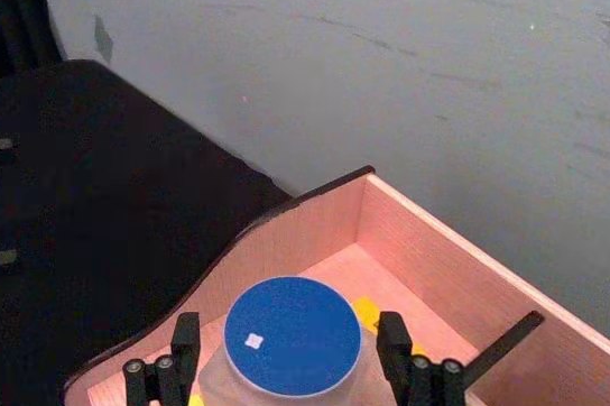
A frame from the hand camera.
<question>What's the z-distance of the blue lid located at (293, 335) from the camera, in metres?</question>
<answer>The depth is 0.144 metres.</answer>
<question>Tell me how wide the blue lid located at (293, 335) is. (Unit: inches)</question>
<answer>I'd estimate 1.7 inches.</answer>
